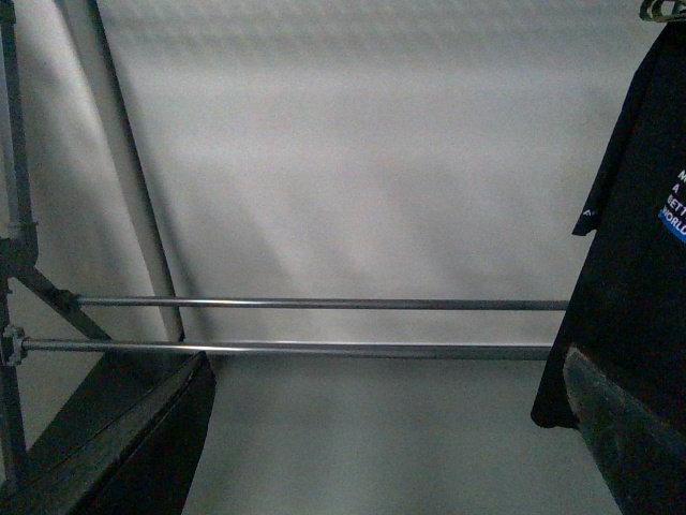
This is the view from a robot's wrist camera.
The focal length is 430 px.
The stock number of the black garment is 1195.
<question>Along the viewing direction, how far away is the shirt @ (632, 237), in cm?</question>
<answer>69.7 cm.</answer>
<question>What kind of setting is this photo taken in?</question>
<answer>It shows a frame with metal rails in front of a plain, pale backdrop.</answer>
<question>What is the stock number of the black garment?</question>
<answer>The stock number of the black garment is 1195.</answer>
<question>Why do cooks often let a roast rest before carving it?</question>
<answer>Resting helps the meat hold on to its juices when it is cut.</answer>
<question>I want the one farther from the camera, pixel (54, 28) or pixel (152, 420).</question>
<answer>Pixel (54, 28).</answer>
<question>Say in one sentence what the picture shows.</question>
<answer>The picture shows a dark garment hanging at the right of a metal-railed frame, with a pale backdrop behind and dark gripper fingers in the lower corners.</answer>
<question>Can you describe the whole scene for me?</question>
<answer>Two horizontal metal rails run across the middle of the view in front of a plain whitish backdrop, with a grey upright frame on the left. A black garment with white lettering and a blue patch hangs at the right edge. The dark fingers of a gripper reach in from the bottom corners.</answer>
